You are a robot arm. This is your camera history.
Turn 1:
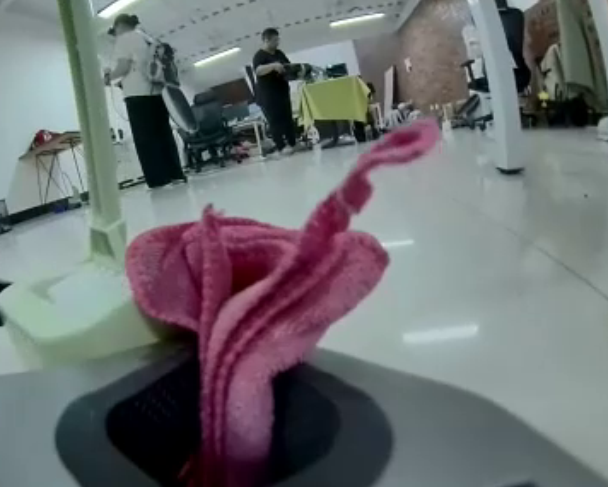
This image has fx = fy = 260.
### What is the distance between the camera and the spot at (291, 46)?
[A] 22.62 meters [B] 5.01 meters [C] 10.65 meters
[B] 5.01 meters

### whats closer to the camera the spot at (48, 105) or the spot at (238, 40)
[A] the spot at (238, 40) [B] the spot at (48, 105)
[B] the spot at (48, 105)

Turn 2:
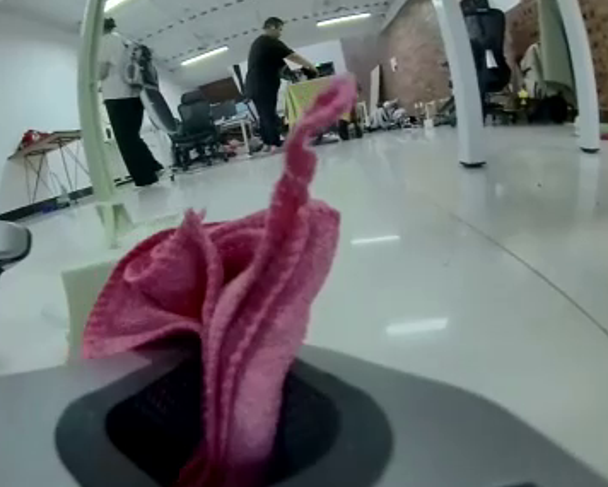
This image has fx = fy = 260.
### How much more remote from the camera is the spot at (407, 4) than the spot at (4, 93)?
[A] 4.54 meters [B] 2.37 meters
[B] 2.37 meters

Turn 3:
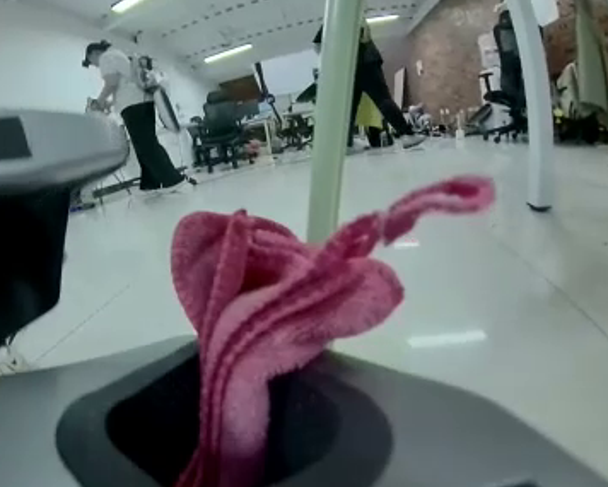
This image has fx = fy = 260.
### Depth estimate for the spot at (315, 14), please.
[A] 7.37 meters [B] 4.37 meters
[B] 4.37 meters

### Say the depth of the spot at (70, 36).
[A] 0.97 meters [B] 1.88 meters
[B] 1.88 meters

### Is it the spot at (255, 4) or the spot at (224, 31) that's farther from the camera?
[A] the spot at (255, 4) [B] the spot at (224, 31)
[B] the spot at (224, 31)

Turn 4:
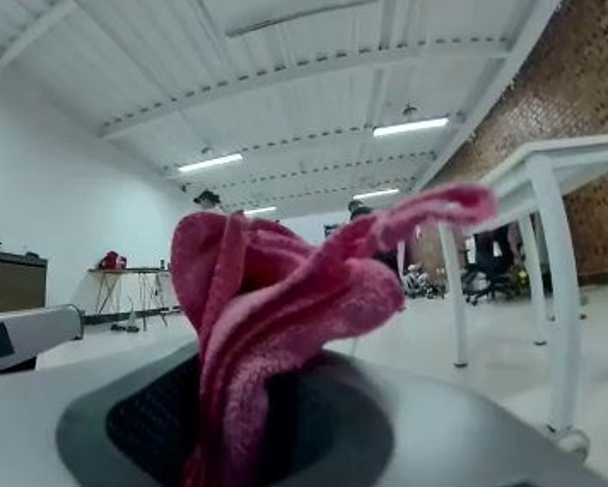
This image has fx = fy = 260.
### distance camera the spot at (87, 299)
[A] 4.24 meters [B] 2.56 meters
[B] 2.56 meters

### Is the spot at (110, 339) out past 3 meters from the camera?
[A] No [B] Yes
[A] No

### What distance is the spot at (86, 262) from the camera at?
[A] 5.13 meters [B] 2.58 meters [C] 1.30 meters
[B] 2.58 meters

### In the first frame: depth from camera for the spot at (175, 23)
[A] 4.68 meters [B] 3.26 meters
[B] 3.26 meters

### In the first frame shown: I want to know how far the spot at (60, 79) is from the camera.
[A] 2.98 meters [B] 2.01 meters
[B] 2.01 meters

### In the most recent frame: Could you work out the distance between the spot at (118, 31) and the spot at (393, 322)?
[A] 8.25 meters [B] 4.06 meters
[B] 4.06 meters

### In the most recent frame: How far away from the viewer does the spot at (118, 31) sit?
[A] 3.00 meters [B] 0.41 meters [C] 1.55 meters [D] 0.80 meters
[C] 1.55 meters

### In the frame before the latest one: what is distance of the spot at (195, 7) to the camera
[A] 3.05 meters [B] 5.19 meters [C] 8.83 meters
[A] 3.05 meters

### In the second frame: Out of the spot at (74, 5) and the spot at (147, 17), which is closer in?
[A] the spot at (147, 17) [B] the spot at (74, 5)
[B] the spot at (74, 5)

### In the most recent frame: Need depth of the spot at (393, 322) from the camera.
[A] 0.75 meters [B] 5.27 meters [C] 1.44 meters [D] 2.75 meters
[D] 2.75 meters

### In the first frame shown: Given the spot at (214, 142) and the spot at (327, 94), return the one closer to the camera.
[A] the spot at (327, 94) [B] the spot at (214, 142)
[A] the spot at (327, 94)

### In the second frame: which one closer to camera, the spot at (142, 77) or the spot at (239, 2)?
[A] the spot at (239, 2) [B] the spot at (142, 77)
[B] the spot at (142, 77)

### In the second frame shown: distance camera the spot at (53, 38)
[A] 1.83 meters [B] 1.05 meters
[A] 1.83 meters

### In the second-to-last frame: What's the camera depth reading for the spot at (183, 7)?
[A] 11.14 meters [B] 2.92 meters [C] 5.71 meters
[B] 2.92 meters

